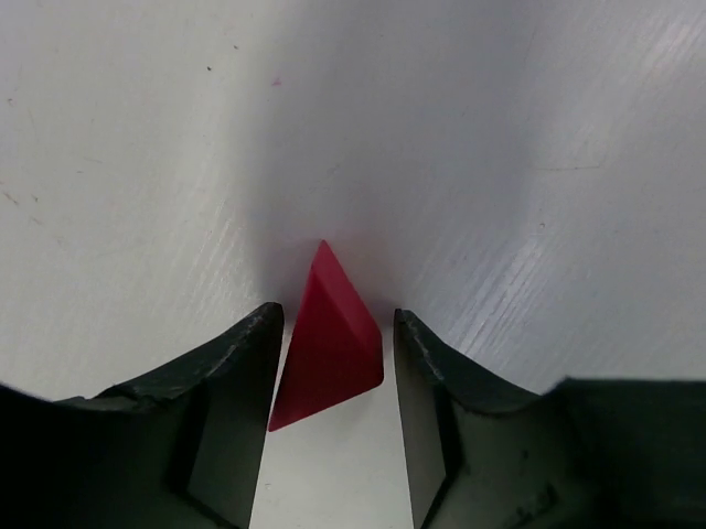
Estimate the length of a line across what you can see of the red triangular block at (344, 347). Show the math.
Physical size: about 3.0 cm
Edge pixels: (292, 334), (382, 358)
Size in pixels = sqrt((382 - 292)^2 + (358 - 334)^2) = 93 px
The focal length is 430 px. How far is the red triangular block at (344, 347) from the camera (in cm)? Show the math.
Distance = focal length * physical size / size in pixels = 430 * 3.0 / 93 = 13.9 cm
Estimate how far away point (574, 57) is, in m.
0.125
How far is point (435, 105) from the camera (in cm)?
13.1
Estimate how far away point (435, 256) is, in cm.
14.7
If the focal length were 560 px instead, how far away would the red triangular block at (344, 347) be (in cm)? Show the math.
Distance = focal length * physical size / size in pixels = 560 * 3.0 / 93 = 18.1 cm
